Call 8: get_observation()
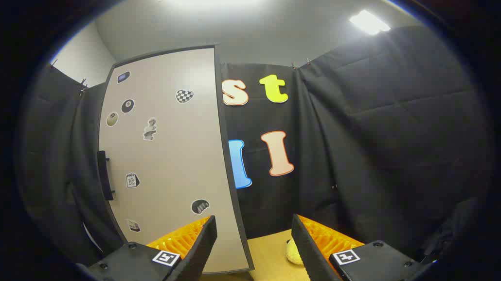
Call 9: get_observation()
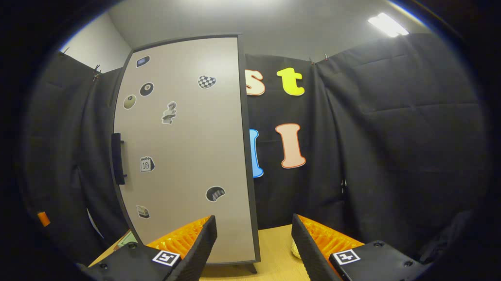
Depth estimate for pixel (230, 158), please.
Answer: approximately 36.0 cm
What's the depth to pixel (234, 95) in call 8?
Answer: approximately 114.1 cm
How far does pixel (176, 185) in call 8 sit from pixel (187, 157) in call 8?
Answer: approximately 8.5 cm
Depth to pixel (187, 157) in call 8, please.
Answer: approximately 34.6 cm
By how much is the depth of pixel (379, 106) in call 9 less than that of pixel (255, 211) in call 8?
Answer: 42.4 cm
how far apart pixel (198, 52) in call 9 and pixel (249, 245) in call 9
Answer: approximately 64.8 cm
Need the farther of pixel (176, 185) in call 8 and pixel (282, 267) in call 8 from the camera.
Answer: pixel (282, 267) in call 8
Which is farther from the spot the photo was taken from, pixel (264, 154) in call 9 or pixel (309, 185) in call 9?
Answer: pixel (264, 154) in call 9
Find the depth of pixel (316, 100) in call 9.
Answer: approximately 91.7 cm
